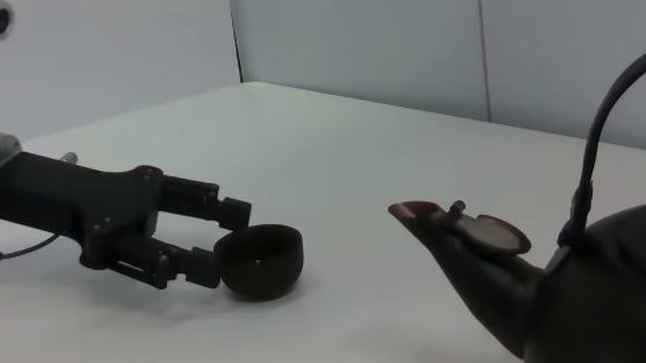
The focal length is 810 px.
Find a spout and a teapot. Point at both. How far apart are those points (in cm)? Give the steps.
Spout: pixel (474, 250), depth ~ 29.1 cm
Teapot: pixel (583, 319), depth ~ 24.9 cm
Difference across the image ~ 2.5 cm
Depth difference = 29.1 - 24.9 = 4.2 cm
Distance = sqrt(difference across the image**2 + depth difference**2) = sqrt(2.5**2 + 4.2**2) = 4.9 cm
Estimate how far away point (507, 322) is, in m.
0.283
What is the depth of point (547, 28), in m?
0.667
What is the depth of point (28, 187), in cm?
45.9
